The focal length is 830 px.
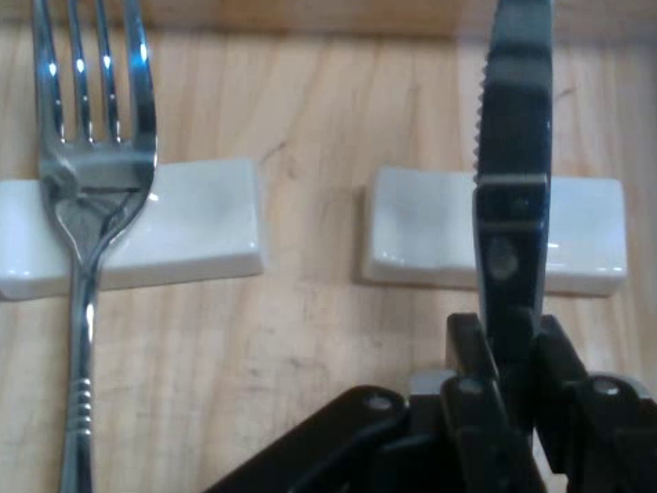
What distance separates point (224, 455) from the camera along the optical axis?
0.23 m

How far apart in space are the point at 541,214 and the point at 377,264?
0.258ft

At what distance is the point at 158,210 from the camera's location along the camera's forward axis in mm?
238

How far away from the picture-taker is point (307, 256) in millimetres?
251

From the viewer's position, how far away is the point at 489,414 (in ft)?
0.42

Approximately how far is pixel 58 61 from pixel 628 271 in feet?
0.60

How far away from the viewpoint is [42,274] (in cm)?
23.4

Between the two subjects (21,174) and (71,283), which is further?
(21,174)

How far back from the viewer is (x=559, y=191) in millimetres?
240

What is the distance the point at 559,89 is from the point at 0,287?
0.18m

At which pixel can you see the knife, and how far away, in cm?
(519,142), 16.4 cm

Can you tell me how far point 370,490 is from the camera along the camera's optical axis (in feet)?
0.43

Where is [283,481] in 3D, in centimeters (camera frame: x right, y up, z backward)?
(-0.6, -3.2, -11.5)

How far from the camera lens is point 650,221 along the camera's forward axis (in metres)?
0.26

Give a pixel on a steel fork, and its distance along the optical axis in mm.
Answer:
(90, 171), 234 mm

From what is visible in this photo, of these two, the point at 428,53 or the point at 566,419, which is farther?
the point at 428,53

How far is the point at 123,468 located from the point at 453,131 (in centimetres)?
14.1

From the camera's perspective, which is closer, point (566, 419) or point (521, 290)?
point (566, 419)

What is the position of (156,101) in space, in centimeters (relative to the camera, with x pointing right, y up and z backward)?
(-5.5, 4.6, -26.8)
